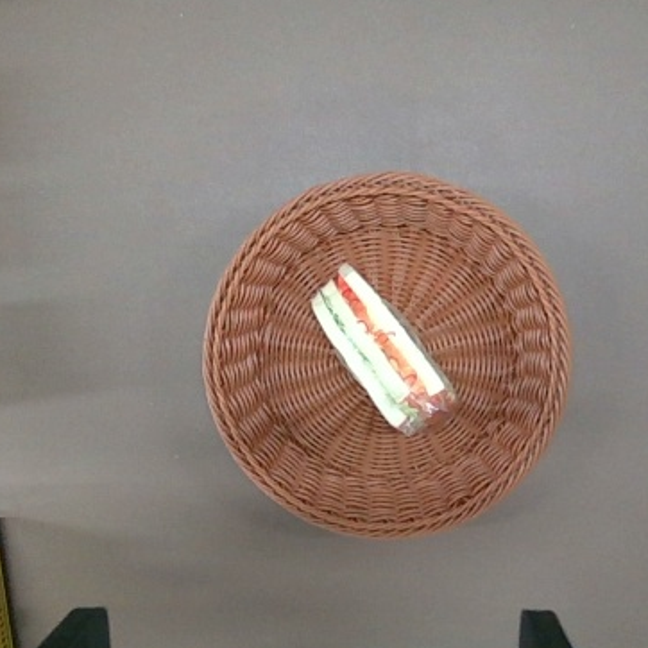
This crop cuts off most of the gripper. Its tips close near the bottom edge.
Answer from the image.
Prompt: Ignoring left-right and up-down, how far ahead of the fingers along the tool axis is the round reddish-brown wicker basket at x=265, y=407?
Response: ~441 millimetres

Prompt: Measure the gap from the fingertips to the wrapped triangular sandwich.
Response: ~355 millimetres

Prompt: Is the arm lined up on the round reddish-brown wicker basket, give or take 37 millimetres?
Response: no

